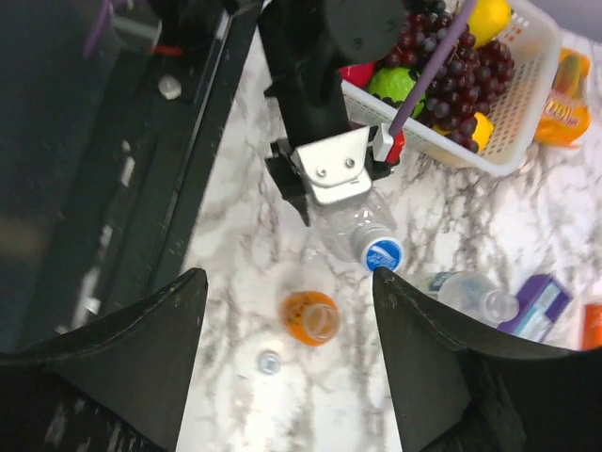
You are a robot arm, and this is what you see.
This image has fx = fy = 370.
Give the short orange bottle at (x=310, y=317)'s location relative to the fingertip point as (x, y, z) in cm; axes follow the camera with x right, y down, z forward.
(1.4, 7.6, 24.4)
